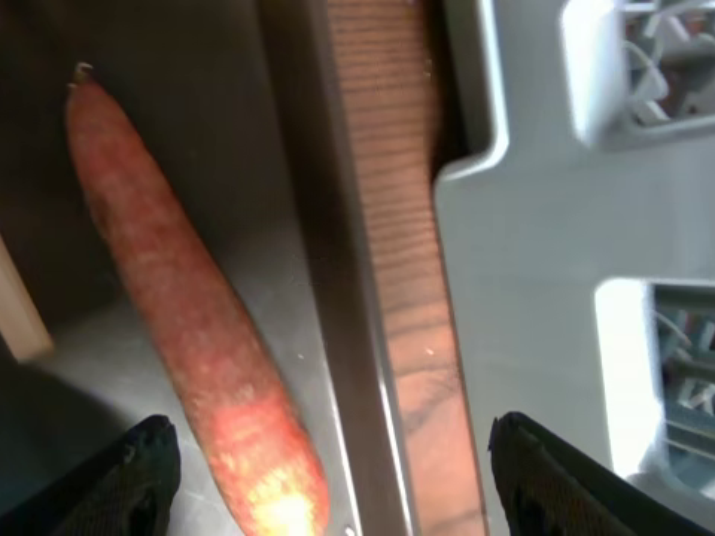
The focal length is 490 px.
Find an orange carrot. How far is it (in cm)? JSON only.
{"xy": [253, 438], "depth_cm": 11.9}
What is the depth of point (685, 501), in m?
0.123
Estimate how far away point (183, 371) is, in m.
0.115
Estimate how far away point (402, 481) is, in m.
0.154
